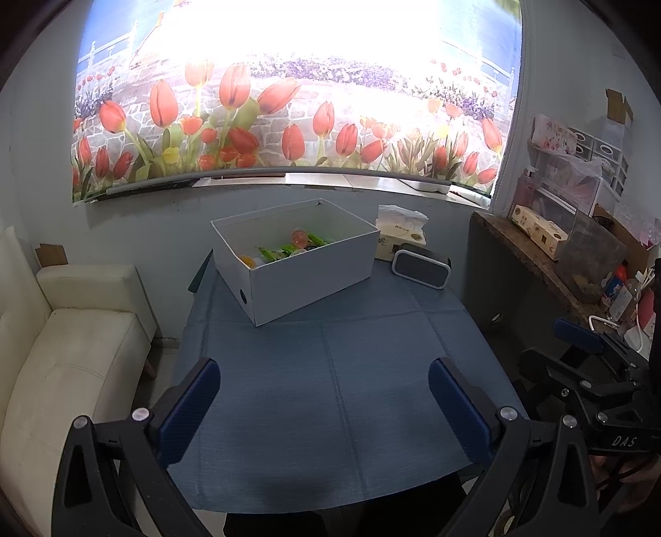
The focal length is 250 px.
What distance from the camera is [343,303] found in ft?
1.62

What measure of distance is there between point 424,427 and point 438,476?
0.08 m

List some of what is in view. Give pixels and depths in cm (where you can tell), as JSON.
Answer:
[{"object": "tissue pack", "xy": [398, 238], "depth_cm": 58.9}, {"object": "small black speaker", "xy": [419, 269], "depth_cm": 55.6}, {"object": "blue cloth", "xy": [330, 393], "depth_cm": 33.9}, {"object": "cluttered counter", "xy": [538, 256], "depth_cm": 56.7}, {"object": "white sofa", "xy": [70, 339]}, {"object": "white open box", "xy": [314, 277], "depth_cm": 44.9}]

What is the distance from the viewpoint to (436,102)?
1.823ft

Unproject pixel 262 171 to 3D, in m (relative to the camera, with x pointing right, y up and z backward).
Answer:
(-0.171, 0.303, -0.612)

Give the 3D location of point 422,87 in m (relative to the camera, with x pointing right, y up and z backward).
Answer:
(0.272, 0.565, -0.521)

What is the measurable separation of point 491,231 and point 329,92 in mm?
652

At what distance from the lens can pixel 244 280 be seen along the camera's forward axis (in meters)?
0.38

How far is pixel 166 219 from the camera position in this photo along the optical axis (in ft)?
2.17

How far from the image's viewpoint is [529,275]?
1.06m

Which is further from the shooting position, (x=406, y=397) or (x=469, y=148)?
(x=469, y=148)

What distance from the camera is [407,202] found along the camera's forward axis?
752 mm

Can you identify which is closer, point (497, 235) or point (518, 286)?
point (497, 235)

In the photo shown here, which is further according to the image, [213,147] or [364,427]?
[213,147]

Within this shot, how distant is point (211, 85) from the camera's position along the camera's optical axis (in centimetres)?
43.2

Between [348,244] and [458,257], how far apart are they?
26.14 inches

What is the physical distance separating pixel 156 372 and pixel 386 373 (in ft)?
3.35

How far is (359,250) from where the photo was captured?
1.606 feet
